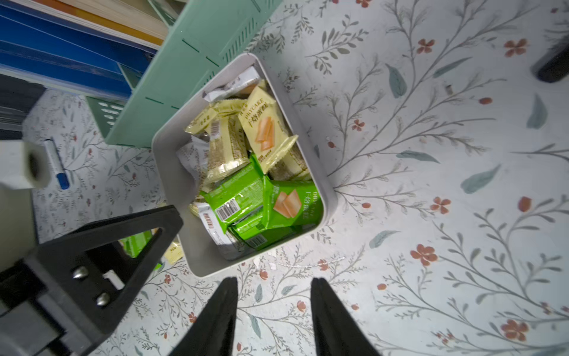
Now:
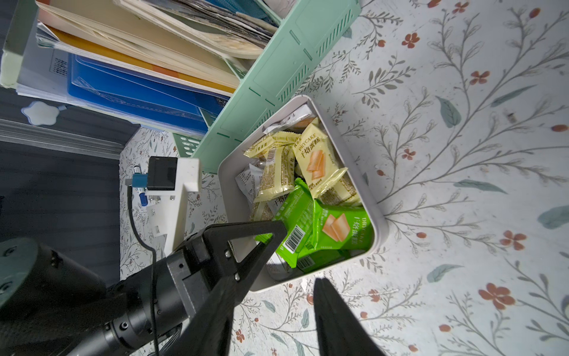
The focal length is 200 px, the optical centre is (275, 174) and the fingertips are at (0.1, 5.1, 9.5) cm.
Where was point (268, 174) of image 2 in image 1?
[215, 150]
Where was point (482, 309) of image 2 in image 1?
[411, 267]
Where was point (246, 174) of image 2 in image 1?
[188, 148]
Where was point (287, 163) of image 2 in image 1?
[236, 134]
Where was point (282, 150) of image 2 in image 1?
[227, 120]
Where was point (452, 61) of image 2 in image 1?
[402, 26]
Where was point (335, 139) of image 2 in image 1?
[286, 109]
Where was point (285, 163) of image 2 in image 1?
[233, 135]
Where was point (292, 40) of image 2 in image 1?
out of view
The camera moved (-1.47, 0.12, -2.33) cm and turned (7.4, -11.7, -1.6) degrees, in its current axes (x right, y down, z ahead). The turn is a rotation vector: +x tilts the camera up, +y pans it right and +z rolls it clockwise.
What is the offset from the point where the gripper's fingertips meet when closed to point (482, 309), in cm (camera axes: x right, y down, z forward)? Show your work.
In image 1: (411, 267)
Lens distortion: small, but non-square pixels can throw off triangulation
Depth ≈ 17.5 cm
Right of the camera ≈ 18.2 cm
Down from the camera ≈ 11.1 cm
Offset = (right, down, depth) - fingertips = (18.2, 11.1, 17.5) - (0.1, 5.1, 9.5) = (18.1, 6.0, 8.0) cm
Is that point where the fingertips would close? no
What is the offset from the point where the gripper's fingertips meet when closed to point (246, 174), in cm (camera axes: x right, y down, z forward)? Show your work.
In image 1: (188, 148)
Lens distortion: small
With the camera's turn undone = (188, 148) rotated by (-7.4, 11.7, 1.6) degrees = (234, 173)
Disparity in x = 234 - 246 = -12 px
Pixels from centre = 234 - 275 = -41 px
Depth = (focal length * move right - pixels from centre * move ahead) / disparity = (200 * (-1.47) - (-41) * (-2.33)) / (-12) = (-294 - 95.53) / (-12) = -389.53 / (-12) = 32.5 cm
Right of the camera = (x - centre x) * depth / focal length = (246 - 275) * 32.5 / 200 = -4.7 cm
Down from the camera = (y - centre y) * depth / focal length = (174 - 174) * 32.5 / 200 = 0.0 cm
Offset = (right, down, depth) - fingertips = (-4.7, 0.0, 32.5) - (0.1, 5.1, 9.5) = (-4.8, -5.1, 23.0) cm
Is that point where the fingertips would close? no
